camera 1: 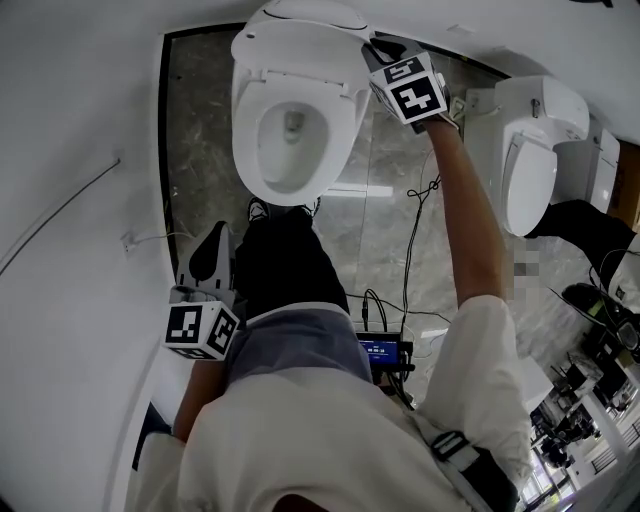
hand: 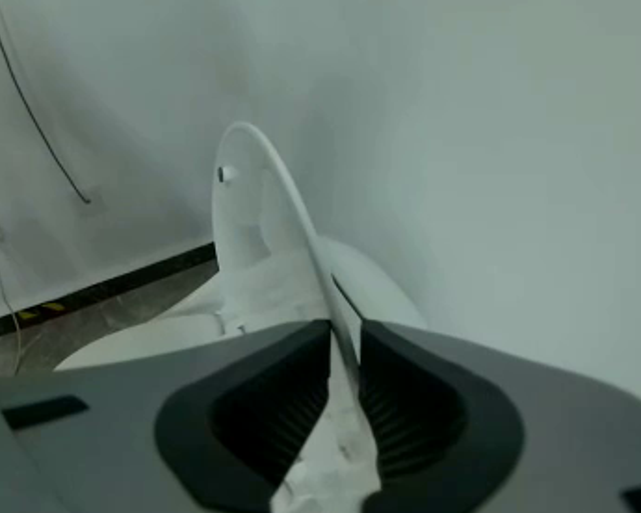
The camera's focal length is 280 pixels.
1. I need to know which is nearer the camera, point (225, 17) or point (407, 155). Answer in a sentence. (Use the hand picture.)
Looking at point (225, 17) and point (407, 155), what sits nearer the lens is point (407, 155).
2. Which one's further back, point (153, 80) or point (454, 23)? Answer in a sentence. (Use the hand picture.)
When point (153, 80) and point (454, 23) are compared by camera distance, the farther is point (153, 80).
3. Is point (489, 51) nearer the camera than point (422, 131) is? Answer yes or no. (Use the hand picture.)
yes
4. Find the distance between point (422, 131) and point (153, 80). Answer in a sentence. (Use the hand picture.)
The Euclidean distance from point (422, 131) to point (153, 80) measures 67.1 cm.
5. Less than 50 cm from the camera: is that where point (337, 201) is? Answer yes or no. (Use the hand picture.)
no
